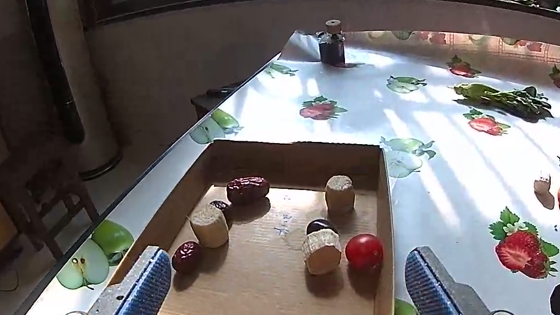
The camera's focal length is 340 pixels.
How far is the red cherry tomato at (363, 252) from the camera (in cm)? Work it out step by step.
Real span ≈ 3.0 cm
Endpoints: (360, 233), (367, 270)
Span in pixels = √((367 − 360)² + (270 − 233)²) = 38 px
Depth = focal length × real span / span in pixels = 340 × 3.0 / 38 = 26.8 cm
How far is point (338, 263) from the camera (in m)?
0.260
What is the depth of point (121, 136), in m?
2.037
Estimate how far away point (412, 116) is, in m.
0.488
